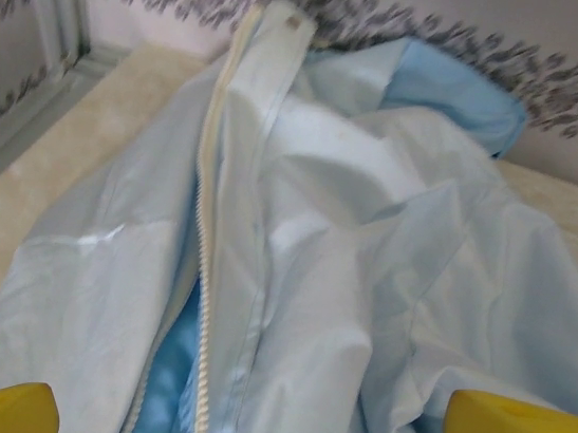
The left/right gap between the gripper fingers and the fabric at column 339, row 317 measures 4.3 centimetres right.
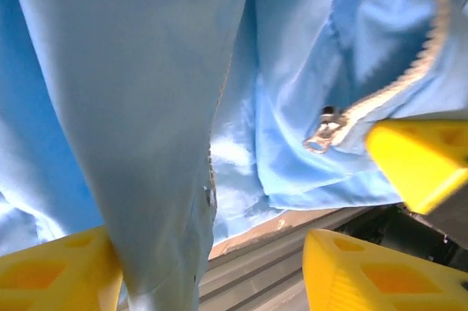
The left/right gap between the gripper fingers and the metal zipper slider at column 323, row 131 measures 4.9 centimetres right.
